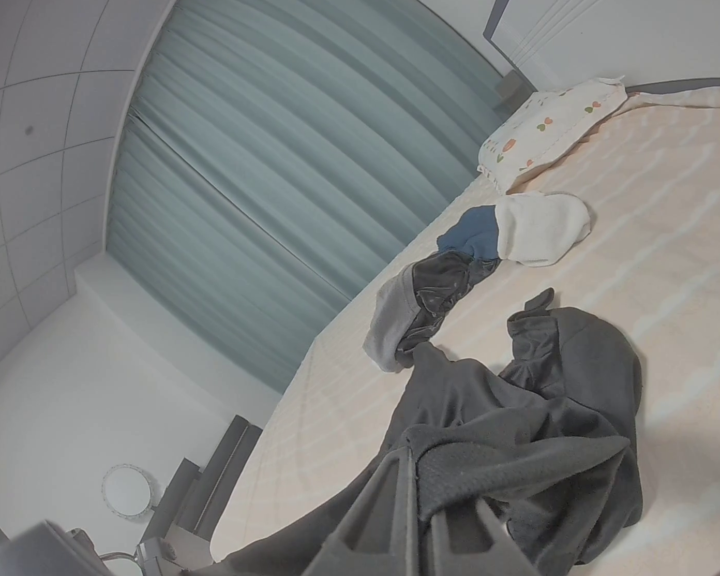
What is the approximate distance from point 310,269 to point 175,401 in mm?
2136

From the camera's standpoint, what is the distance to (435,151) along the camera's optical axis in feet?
4.59

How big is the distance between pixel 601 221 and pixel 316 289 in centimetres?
189.5

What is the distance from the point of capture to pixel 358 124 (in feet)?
4.70

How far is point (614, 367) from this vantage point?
141mm

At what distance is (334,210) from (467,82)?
1083 mm

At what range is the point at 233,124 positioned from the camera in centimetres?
159.3

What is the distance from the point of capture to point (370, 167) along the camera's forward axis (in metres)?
1.53

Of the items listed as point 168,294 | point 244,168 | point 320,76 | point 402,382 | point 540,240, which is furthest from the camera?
point 168,294

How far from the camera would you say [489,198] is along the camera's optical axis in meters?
0.74

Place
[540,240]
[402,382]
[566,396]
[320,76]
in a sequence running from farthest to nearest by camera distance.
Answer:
[320,76], [402,382], [540,240], [566,396]

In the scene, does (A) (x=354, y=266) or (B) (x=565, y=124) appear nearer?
(B) (x=565, y=124)

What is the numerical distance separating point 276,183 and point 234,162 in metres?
0.36

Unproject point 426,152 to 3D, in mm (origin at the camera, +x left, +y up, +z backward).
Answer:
(-352, 775, -1410)

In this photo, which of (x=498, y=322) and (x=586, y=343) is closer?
(x=586, y=343)

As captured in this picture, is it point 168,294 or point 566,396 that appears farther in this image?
point 168,294

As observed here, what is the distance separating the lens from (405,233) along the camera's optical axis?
5.465 feet

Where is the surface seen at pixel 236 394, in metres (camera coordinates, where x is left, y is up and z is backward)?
(1.333, -1.073, -2.620)

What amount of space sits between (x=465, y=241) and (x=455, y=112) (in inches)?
48.23

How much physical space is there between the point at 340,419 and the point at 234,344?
2.43m

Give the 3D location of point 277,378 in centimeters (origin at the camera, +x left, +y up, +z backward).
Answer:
(89.9, -93.6, -275.3)

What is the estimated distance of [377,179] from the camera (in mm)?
1555

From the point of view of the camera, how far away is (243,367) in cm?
282.8
